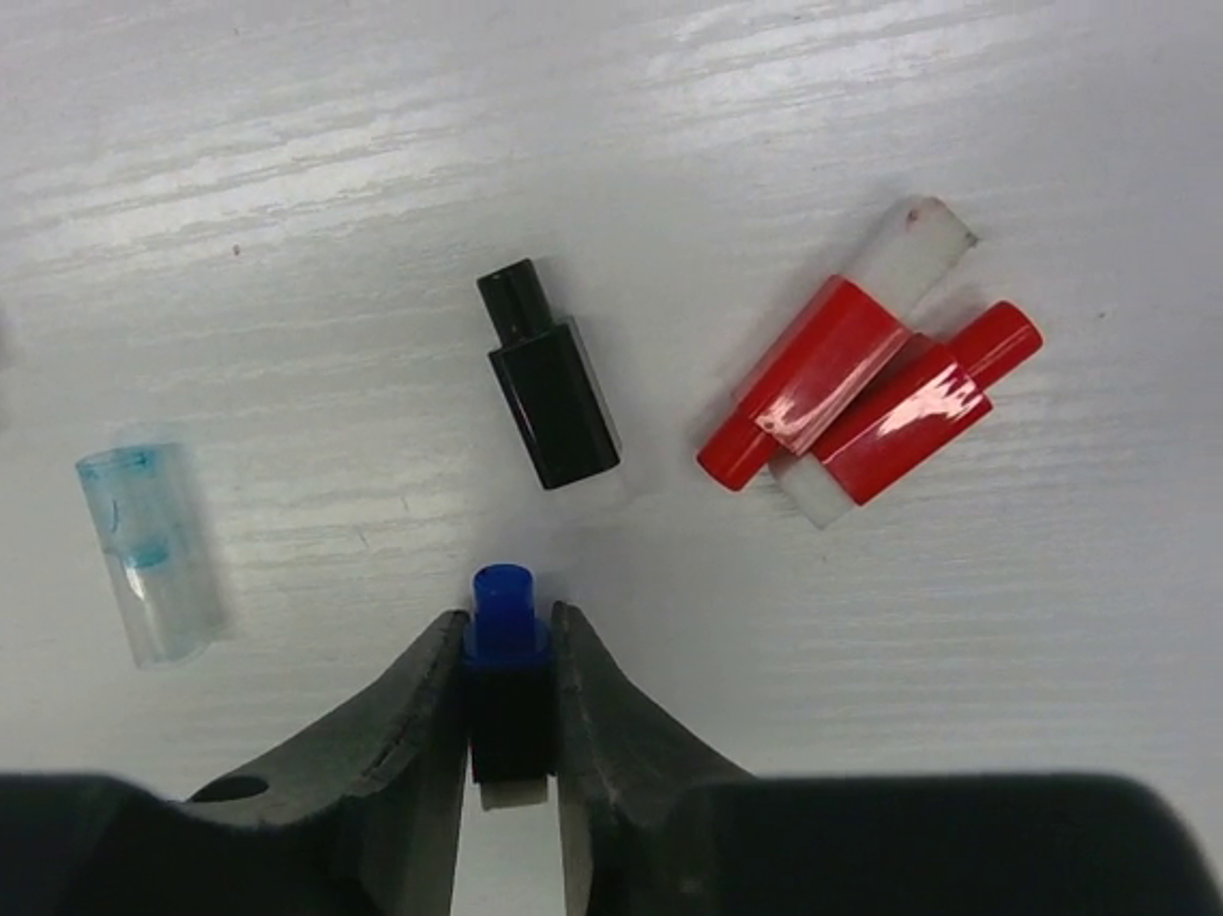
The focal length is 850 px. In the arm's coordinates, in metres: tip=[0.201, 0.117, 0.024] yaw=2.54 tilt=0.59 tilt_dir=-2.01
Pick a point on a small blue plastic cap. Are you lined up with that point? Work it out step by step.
Small blue plastic cap: at (505, 638)
Going straight down, the gripper lands at: (510, 630)
Error right in the picture ~ 0.001 m
Error up in the picture ~ 0.004 m
Picture right, in the arm's axes = (cos(yaw), sin(yaw)) = (cos(2.54), sin(2.54)) = (-0.824, 0.566)
Picture up, in the arm's axes = (-sin(yaw), cos(yaw)) = (-0.566, -0.824)
Move = error right * picture right + error up * picture up = 0.001 * (-0.824, 0.566) + 0.004 * (-0.566, -0.824) = (-0.003, -0.003) m
New position = tip + move = (0.201, 0.117) + (-0.003, -0.003) = (0.198, 0.114) m
Distance to move = sqrt((-0.003)**2 + (-0.003)**2) = 0.004 m
Lined up (within 0.02 m)? 0.004 < 0.02, so yes
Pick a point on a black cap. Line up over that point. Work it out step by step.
Black cap: at (539, 363)
Going straight down, the gripper lands at: (510, 630)
Error right in the picture ~ 0.007 m
Error up in the picture ~ 0.048 m
Picture right, in the arm's axes = (cos(yaw), sin(yaw)) = (cos(2.54), sin(2.54)) = (-0.824, 0.566)
Picture up, in the arm's axes = (-sin(yaw), cos(yaw)) = (-0.566, -0.824)
Move = error right * picture right + error up * picture up = 0.007 * (-0.824, 0.566) + 0.048 * (-0.566, -0.824) = (-0.033, -0.036) m
New position = tip + move = (0.201, 0.117) + (-0.033, -0.036) = (0.168, 0.081) m
Distance to move = sqrt((-0.033)**2 + (-0.036)**2) = 0.049 m
Lined up before moving (within 0.02 m)? 0.049 >= 0.02, so no
